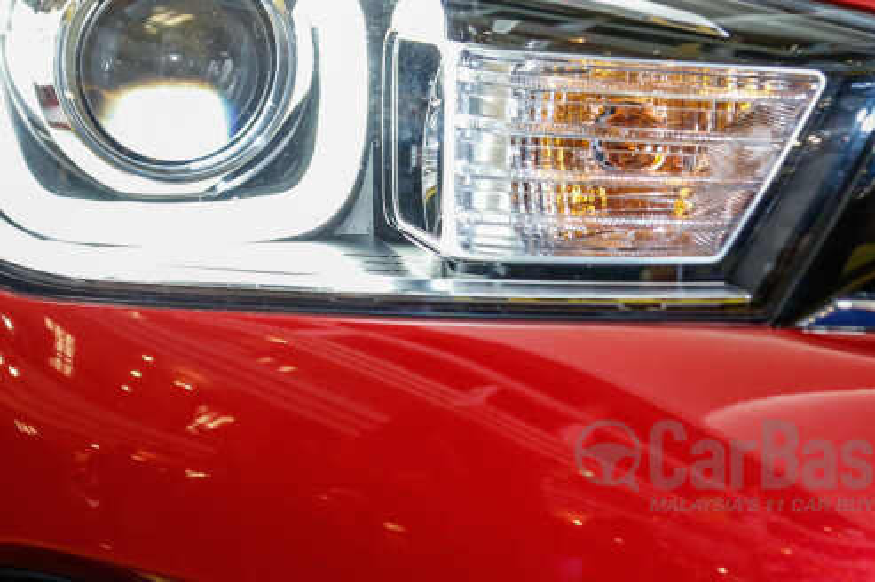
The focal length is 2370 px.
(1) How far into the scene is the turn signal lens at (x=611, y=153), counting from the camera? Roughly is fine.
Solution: Approximately 38 inches.
